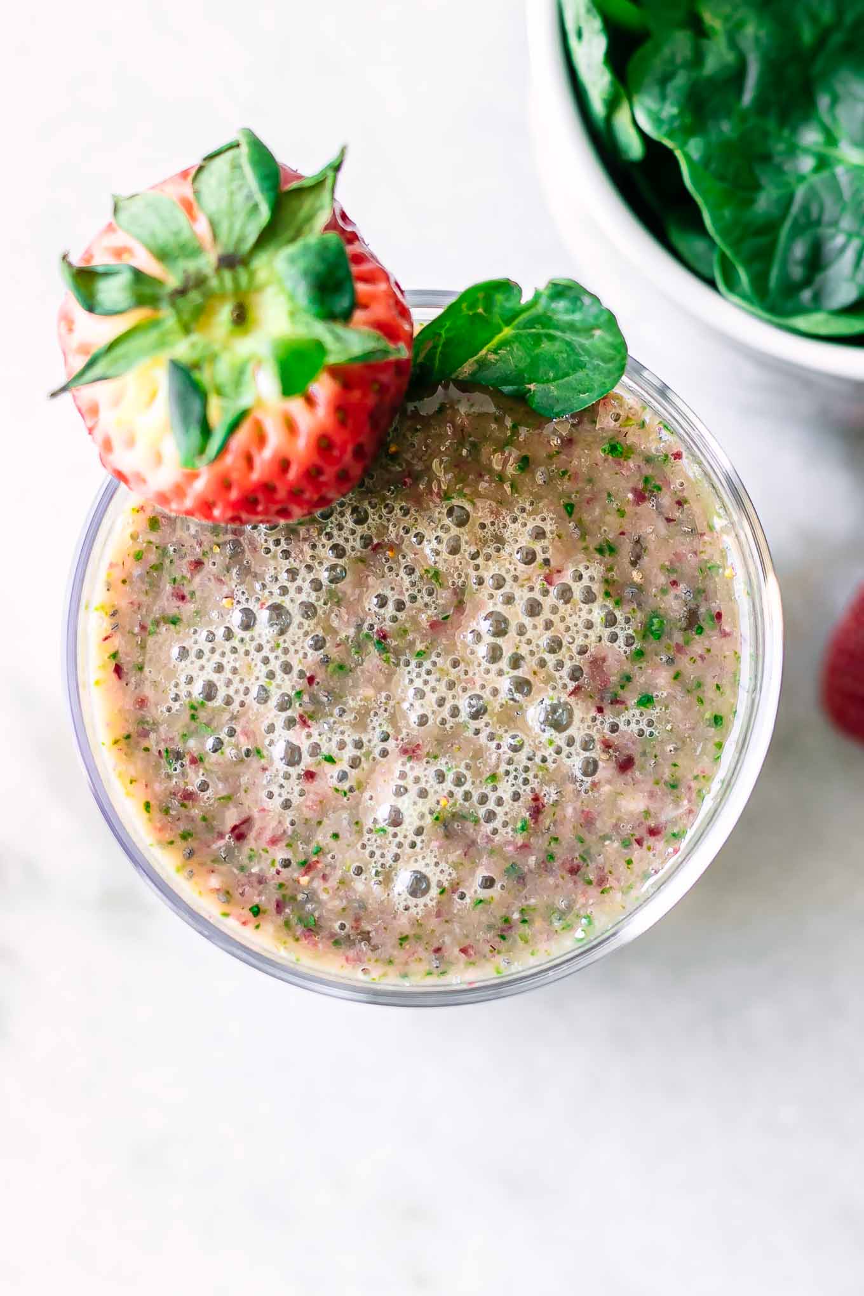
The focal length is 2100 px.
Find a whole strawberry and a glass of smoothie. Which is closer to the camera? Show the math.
Whole strawberry: at (236, 340), depth ~ 20.9 cm
Glass of smoothie: at (439, 696), depth ~ 24.4 cm
Comparison: 20.9 < 24.4
Closer: whole strawberry
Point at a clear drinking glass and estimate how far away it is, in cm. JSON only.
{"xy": [697, 836], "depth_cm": 24.9}
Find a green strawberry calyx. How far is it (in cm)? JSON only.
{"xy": [230, 296], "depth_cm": 21.0}
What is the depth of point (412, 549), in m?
0.242
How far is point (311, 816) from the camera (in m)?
0.246
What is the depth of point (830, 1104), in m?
0.274
